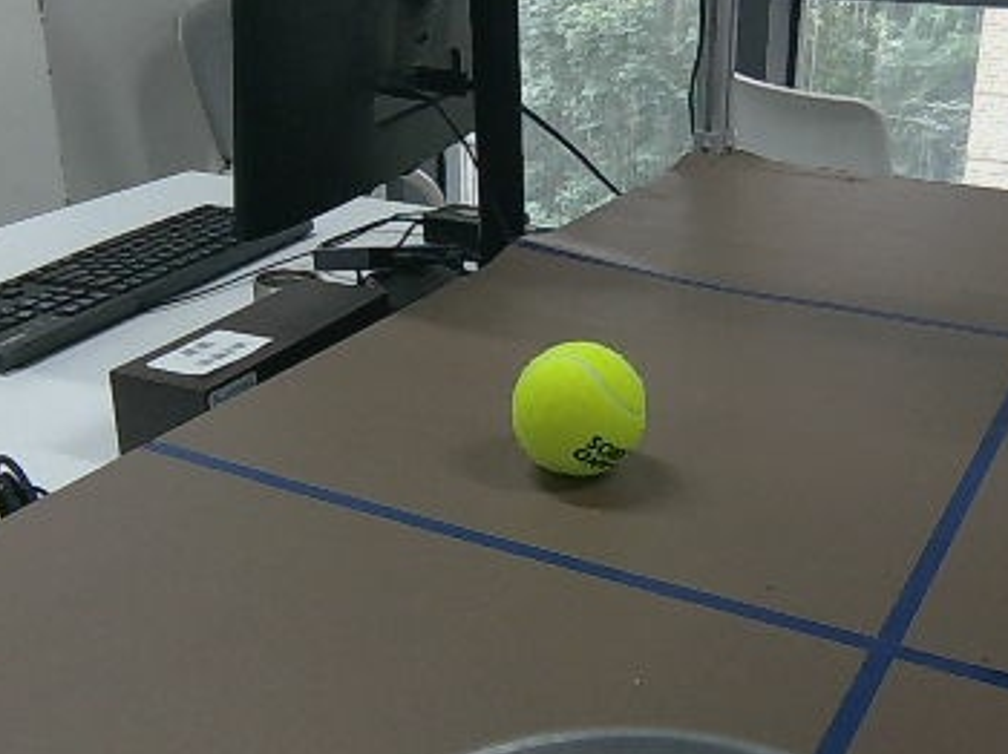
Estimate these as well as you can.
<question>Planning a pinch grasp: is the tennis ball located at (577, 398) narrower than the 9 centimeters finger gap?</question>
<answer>yes</answer>
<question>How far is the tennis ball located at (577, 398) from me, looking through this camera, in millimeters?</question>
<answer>658 millimeters</answer>
